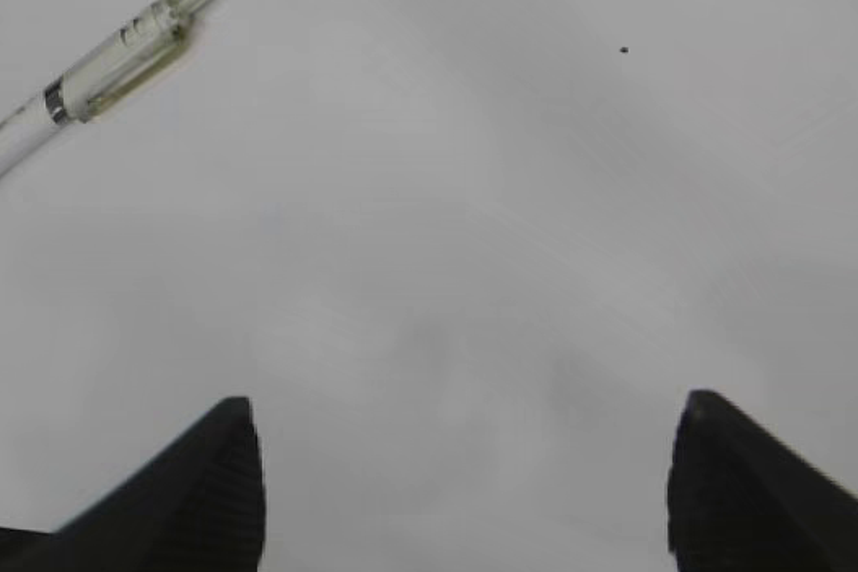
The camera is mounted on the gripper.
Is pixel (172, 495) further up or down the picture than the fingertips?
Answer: down
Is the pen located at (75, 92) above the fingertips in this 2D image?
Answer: yes
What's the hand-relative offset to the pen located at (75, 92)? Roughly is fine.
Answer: left: 4 inches; up: 1 inch; forward: 6 inches
